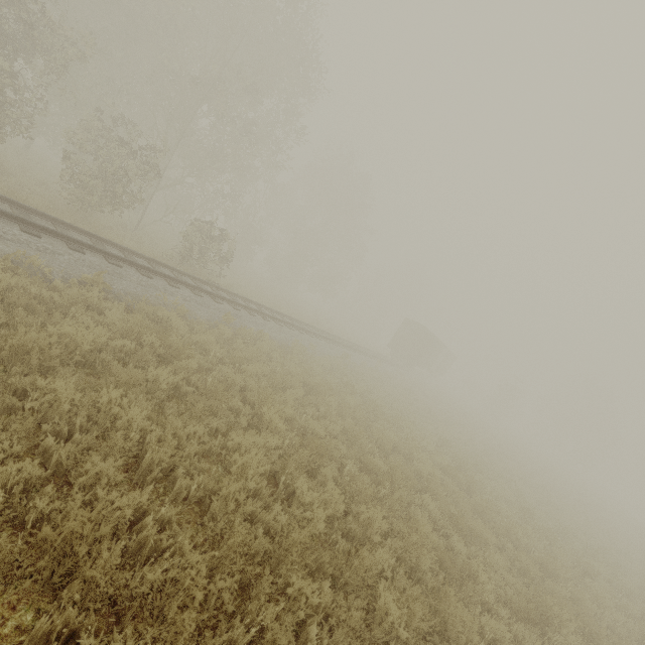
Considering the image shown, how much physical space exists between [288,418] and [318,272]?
3499cm

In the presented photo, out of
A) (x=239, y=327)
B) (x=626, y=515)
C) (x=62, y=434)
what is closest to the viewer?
(x=62, y=434)

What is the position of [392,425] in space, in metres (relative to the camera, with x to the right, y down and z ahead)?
(2.66, 3.92, 12.23)

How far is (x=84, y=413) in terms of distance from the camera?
4363 mm

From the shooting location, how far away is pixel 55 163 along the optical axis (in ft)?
77.0

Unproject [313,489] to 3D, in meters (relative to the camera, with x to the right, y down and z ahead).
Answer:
(-0.16, 3.09, 5.98)

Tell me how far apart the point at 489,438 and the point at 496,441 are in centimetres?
212

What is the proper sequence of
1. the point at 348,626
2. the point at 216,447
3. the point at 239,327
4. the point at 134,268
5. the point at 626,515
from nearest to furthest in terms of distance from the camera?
1. the point at 348,626
2. the point at 216,447
3. the point at 134,268
4. the point at 239,327
5. the point at 626,515

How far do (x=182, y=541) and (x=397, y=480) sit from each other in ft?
18.2

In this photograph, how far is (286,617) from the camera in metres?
3.63

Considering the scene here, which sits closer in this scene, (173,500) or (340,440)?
(173,500)

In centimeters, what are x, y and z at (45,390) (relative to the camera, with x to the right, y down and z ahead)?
(-359, 88, 419)

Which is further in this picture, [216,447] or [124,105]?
[124,105]

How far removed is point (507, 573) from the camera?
707 cm

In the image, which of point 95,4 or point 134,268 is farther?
point 95,4

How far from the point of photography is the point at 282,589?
4.01 metres

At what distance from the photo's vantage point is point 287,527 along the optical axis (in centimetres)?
473

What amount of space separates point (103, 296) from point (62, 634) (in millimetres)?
6557

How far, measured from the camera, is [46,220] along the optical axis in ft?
31.1

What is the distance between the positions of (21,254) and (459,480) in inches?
546

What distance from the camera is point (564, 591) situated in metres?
7.57
